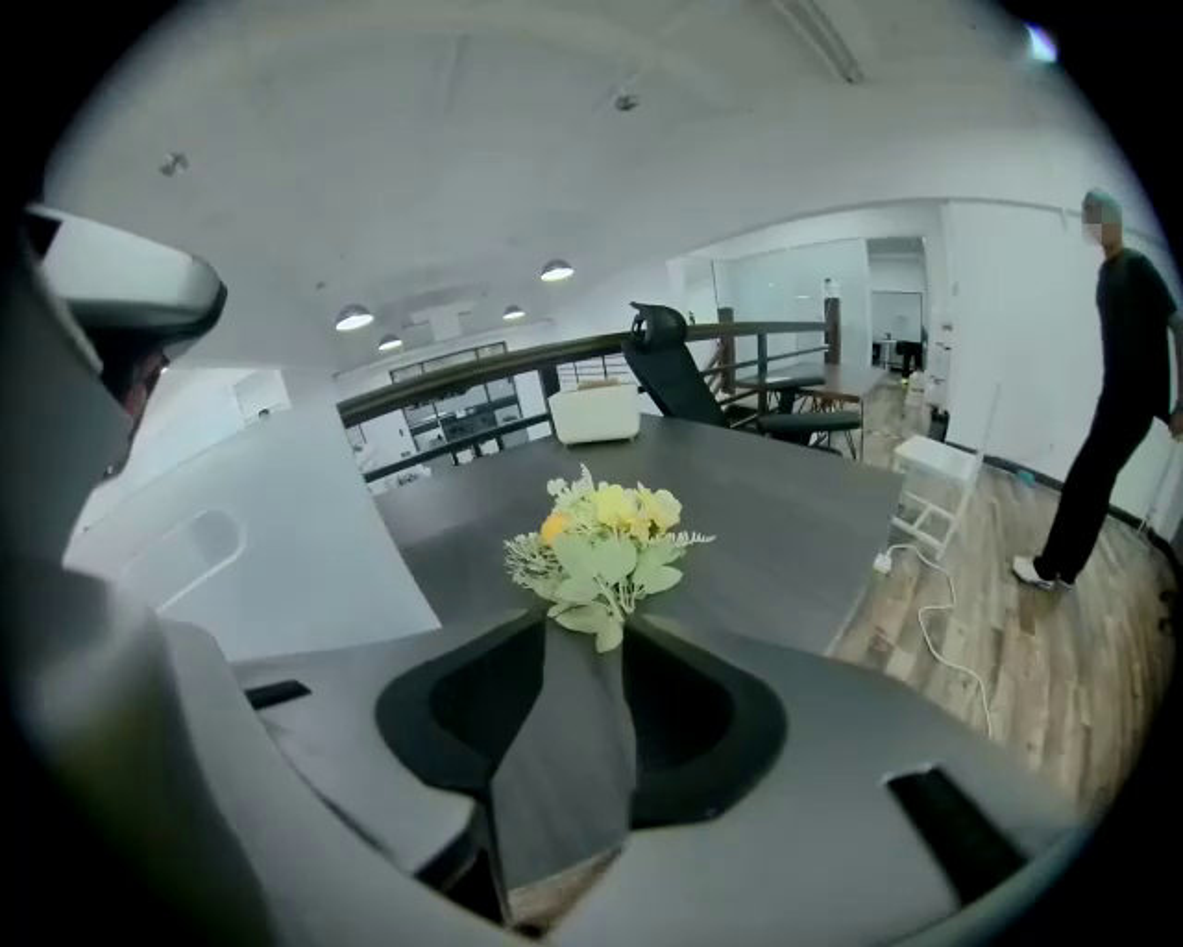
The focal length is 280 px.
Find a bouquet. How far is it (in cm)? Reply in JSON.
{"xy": [601, 546], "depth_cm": 22.8}
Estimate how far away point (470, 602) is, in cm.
28.7
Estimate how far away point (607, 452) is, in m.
0.619
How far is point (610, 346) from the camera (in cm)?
93.0
